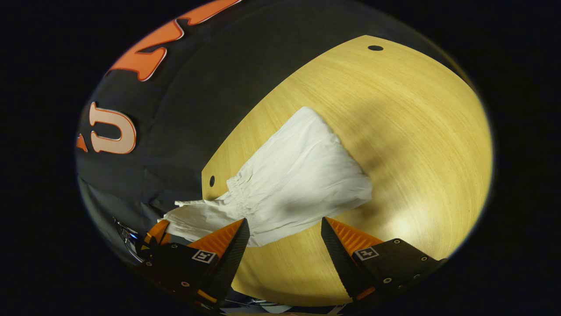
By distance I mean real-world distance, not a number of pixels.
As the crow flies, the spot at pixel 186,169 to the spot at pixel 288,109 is 607 millimeters.
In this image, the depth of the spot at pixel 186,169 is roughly 611 millimeters.
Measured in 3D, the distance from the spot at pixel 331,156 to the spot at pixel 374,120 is 124 millimeters.
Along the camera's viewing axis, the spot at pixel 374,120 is 210 millimeters out.
